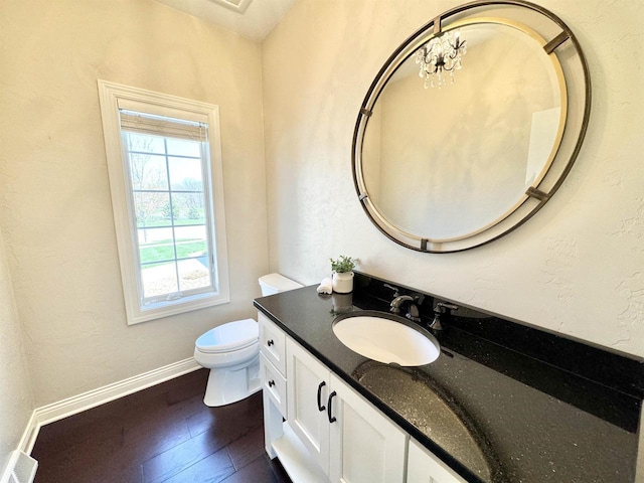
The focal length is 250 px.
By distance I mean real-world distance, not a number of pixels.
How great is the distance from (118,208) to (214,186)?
0.63 metres

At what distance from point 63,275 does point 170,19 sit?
1.79 meters

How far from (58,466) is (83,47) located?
90.4 inches

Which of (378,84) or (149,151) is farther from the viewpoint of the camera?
(149,151)

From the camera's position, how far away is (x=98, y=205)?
1.56 metres

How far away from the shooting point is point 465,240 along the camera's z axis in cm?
95

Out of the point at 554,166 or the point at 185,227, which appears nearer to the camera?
the point at 554,166

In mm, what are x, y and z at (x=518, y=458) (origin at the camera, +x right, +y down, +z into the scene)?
(382, 421, 479)

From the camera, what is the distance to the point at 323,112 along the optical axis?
1518 millimetres

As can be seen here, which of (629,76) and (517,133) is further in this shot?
(517,133)

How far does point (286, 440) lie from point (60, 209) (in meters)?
1.85

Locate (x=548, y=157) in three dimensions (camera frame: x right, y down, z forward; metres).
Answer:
(0.68, -0.25, 0.74)

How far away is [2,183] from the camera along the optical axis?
131cm

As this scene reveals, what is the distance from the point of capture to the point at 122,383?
1.75 m

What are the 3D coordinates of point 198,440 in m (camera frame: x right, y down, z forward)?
(-0.71, 1.14, 1.42)

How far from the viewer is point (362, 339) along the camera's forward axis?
1118 millimetres

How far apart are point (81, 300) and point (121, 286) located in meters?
0.21

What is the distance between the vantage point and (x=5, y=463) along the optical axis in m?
1.13

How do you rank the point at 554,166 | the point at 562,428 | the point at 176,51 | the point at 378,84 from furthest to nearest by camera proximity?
the point at 176,51, the point at 378,84, the point at 554,166, the point at 562,428

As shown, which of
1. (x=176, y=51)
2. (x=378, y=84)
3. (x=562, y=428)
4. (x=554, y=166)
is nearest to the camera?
(x=562, y=428)

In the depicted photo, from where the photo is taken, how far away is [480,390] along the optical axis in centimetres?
66

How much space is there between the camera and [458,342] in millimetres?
884

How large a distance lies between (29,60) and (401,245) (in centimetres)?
218
